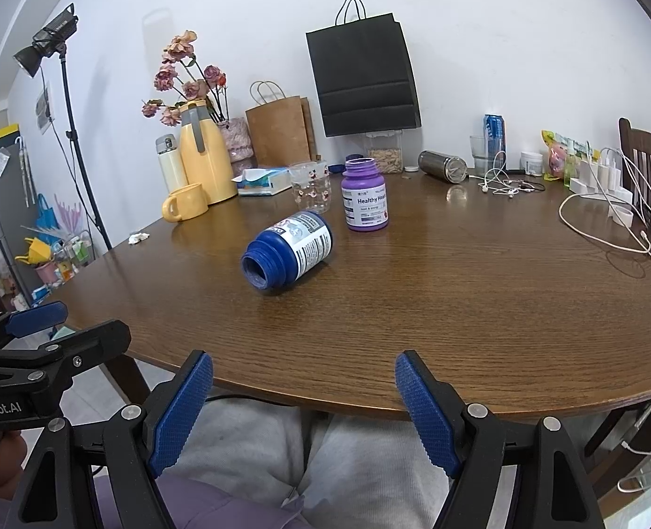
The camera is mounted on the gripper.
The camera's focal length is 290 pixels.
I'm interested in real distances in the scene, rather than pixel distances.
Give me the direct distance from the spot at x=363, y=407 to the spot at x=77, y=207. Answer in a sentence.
The vector from the spot at x=363, y=407 to the spot at x=77, y=207 has a length of 87.5 inches.
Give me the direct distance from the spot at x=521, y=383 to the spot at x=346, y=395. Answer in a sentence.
The vector from the spot at x=521, y=383 to the spot at x=346, y=395 has a length of 4.8 inches.
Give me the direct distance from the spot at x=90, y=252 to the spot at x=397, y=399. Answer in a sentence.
The vector from the spot at x=90, y=252 to the spot at x=397, y=399 has a length of 87.6 inches.
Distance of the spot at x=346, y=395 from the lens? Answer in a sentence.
The depth at the spot at x=346, y=395 is 6.9 inches.
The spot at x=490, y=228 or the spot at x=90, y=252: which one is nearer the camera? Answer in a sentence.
Between the spot at x=490, y=228 and the spot at x=90, y=252, the one closer to the camera is the spot at x=490, y=228.
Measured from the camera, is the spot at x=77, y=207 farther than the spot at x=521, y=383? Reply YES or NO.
YES
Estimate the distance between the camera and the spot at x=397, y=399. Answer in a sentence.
The z-distance from the camera to the spot at x=397, y=399 is 6.5 inches.
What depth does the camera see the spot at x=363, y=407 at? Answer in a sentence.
The picture puts the spot at x=363, y=407 at a depth of 6.5 inches.
